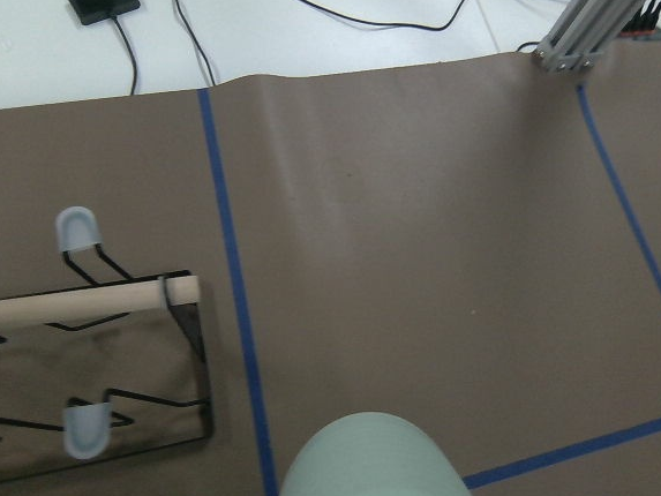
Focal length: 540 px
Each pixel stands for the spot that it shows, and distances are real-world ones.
[INFO] the spot at pixel (x=168, y=449) to the spot at pixel (x=375, y=261) straight line: 22.8 cm.
[INFO] distance between the spot at pixel (x=111, y=332) and the spot at pixel (x=53, y=407): 6.7 cm.
[INFO] viewer distance to the spot at pixel (x=455, y=305): 47.8 cm.
[INFO] the spot at pixel (x=321, y=81) or the spot at pixel (x=53, y=407) in front: The spot at pixel (x=53, y=407).
[INFO] estimated depth of the spot at pixel (x=111, y=332): 42.9 cm.
